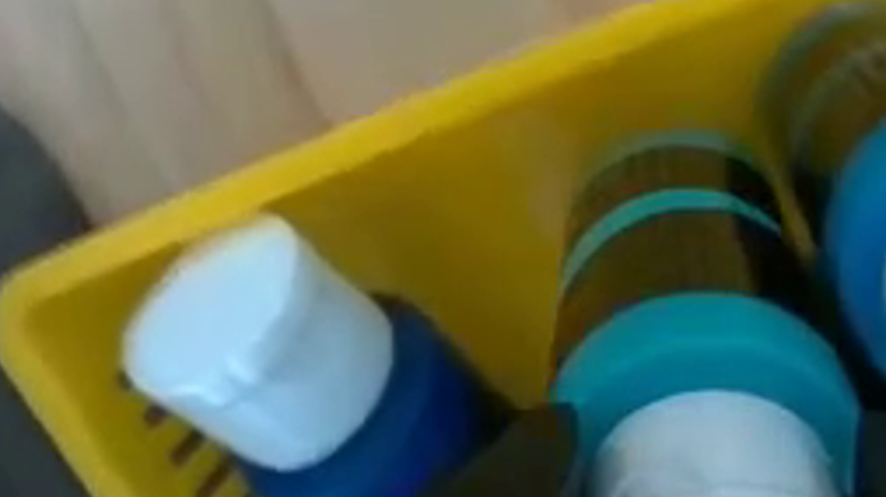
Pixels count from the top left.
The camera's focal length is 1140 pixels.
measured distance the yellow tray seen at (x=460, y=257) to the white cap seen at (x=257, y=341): 2.7 inches
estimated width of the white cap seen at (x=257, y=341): 1.2 inches
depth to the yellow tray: 7.9 inches
